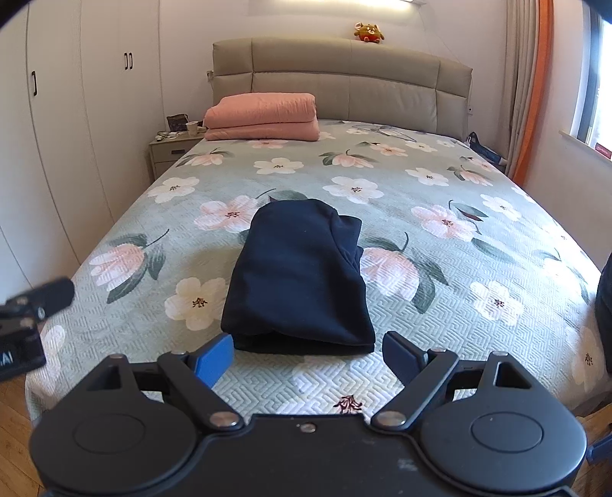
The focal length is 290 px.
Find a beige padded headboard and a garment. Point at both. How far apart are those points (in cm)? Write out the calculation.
Beige padded headboard: at (355, 80), depth ≈ 159.2 cm
Garment: at (296, 296), depth ≈ 42.1 cm
Offset in the image plane ≈ 133.2 cm
Depth offset = 159.2 - 42.1 = 117.1 cm
Straight-line distance = √(offset in the image plane² + depth offset²) = √(133.2² + 117.1²) = 177.4 cm
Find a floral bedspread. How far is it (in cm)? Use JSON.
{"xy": [468, 268], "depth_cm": 61.2}
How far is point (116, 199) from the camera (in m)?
1.464
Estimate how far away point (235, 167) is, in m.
1.017
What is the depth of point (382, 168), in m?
1.085
